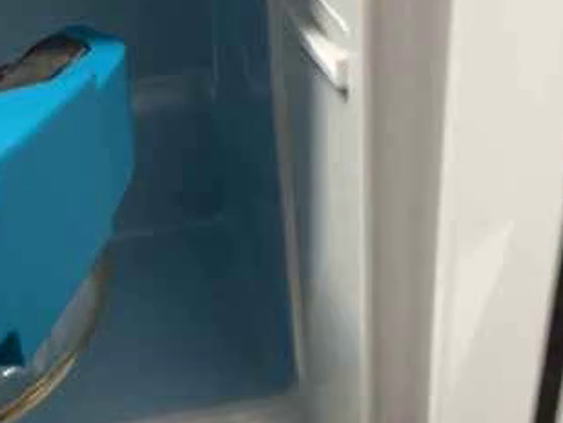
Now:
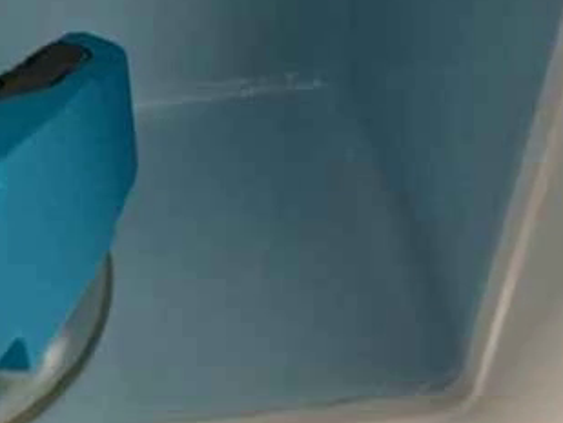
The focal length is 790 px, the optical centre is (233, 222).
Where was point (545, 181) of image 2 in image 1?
[292, 246]
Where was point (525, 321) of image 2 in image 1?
[304, 330]
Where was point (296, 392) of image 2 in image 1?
[193, 400]
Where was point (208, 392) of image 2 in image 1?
[138, 405]
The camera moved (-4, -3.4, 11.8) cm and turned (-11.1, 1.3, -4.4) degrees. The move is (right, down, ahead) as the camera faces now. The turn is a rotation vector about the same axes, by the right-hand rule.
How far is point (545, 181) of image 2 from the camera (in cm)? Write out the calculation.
In image 1: (292, 246)
Lens distortion: small
With the camera's turn undone = (292, 246) rotated by (11.1, -1.3, 4.4) degrees = (278, 96)
Shift in x = 278 − 545 = -267 px
Pixels from centre = 278 − 233 = 45 px
Depth = (focal length × move right − pixels from centre × move ahead) ÷ shift = (790 × (-4) − 45 × 11.8) ÷ (-267) = (-3160 − 531) ÷ (-267) = -3691 ÷ (-267) = 13.8 cm
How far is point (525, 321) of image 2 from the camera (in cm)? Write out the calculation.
In image 1: (304, 330)
Lens distortion: small
With the camera's turn undone = (304, 330) rotated by (11.1, -1.3, 4.4) degrees = (283, 181)
Shift in x = 283 − 525 = -242 px
Pixels from centre = 283 − 233 = 50 px
Depth = (focal length × move right − pixels from centre × move ahead) ÷ shift = (790 × (-4) − 50 × 11.8) ÷ (-242) = (-3160 − 590) ÷ (-242) = -3750 ÷ (-242) = 15.5 cm
